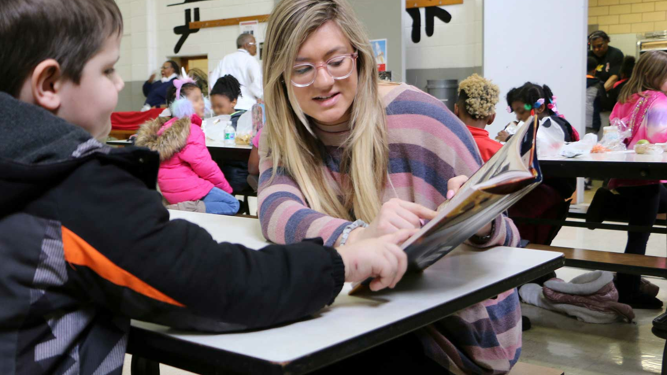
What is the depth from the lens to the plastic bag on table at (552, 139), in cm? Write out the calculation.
Opposite edges: (550, 116), (550, 157)
True size across the view ~ 20.3 cm
Apparent size = 157 - 116 = 41 px
Focal length ~ 660 px
Distance = focal length * true size / apparent size = 660 * 20.3 / 41 = 326.8 cm
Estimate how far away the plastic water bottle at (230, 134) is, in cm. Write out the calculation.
Opposite edges: (229, 123), (229, 144)
True size across the view ~ 15.1 cm
Apparent size = 144 - 123 = 21 px
Distance = focal length * true size / apparent size = 660 * 15.1 / 21 = 474.6 cm
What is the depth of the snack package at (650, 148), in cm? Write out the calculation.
Opposite edges: (634, 146), (666, 148)
True size across the view ~ 15.4 cm
Apparent size = sqrt((666 - 634)**2 + (148 - 146)**2) = 32 px
Distance = focal length * true size / apparent size = 660 * 15.4 / 32 = 317.6 cm
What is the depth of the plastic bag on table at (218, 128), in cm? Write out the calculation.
Opposite edges: (202, 125), (231, 125)
True size across the view ~ 21.6 cm
Apparent size = 231 - 202 = 29 px
Distance = focal length * true size / apparent size = 660 * 21.6 / 29 = 491.6 cm
